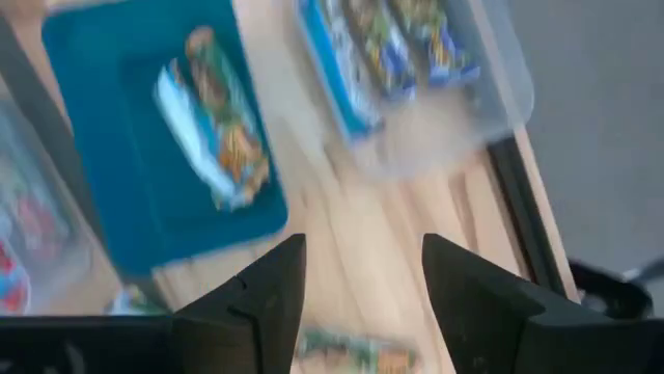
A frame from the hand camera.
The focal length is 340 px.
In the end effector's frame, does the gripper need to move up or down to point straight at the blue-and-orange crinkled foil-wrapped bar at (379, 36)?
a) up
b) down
a
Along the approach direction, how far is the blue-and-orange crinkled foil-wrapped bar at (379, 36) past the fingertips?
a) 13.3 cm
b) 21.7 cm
b
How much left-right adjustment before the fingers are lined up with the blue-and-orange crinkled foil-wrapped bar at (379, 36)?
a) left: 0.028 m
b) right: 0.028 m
b
